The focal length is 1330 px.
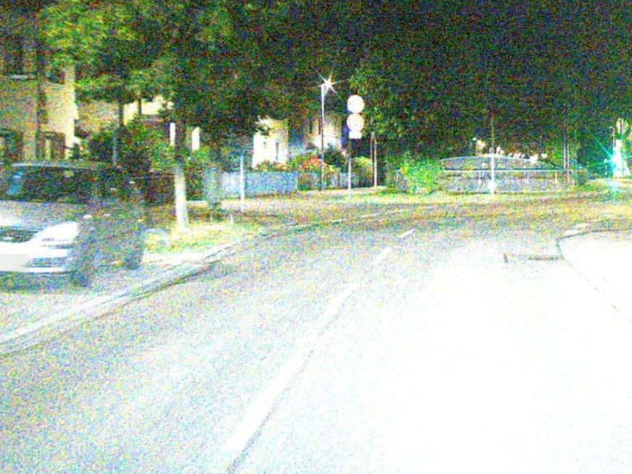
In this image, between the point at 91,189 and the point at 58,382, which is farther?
the point at 91,189

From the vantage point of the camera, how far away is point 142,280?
1756 cm

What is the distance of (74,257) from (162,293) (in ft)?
4.86

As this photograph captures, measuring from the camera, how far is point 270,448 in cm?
705

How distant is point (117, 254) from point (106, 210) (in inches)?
25.7

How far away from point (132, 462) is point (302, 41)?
3059cm

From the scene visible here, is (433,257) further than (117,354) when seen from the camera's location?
Yes

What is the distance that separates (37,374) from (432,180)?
43.0m

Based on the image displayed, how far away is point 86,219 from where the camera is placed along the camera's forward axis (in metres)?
16.7

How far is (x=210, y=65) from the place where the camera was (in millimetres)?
23888

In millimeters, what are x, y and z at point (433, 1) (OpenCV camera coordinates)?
(4566, -8829, 51761)

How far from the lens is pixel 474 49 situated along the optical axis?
51389mm

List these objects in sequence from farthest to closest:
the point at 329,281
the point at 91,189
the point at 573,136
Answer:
the point at 573,136 → the point at 91,189 → the point at 329,281

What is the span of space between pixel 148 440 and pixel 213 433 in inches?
15.0

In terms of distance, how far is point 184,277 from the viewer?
59.0ft

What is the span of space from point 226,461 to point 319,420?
110 centimetres

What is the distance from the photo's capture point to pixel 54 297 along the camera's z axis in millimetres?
15371

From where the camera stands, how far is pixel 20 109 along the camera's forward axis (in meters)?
43.6

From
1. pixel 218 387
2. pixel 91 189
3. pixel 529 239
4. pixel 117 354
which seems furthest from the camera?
pixel 529 239

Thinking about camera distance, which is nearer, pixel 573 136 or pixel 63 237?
pixel 63 237

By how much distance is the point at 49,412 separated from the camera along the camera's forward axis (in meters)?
8.35

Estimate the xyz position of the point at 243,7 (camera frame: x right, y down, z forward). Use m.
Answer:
(-1.35, -4.09, 25.03)

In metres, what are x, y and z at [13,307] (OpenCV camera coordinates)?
(-3.09, 0.68, 14.30)
